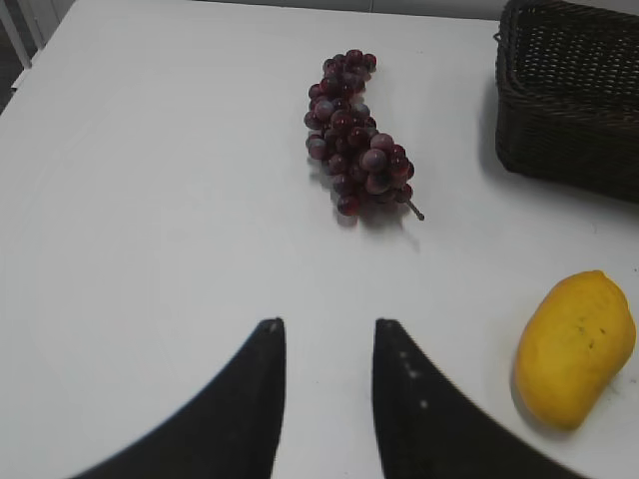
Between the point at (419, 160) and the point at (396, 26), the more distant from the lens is the point at (396, 26).
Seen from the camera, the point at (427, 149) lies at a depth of 46.6 centimetres.
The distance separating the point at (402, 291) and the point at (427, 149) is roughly 16.0 centimetres.
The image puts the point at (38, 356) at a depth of 33.8 centimetres.
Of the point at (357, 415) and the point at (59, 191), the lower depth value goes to the point at (357, 415).
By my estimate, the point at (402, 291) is 36.9 centimetres from the camera.
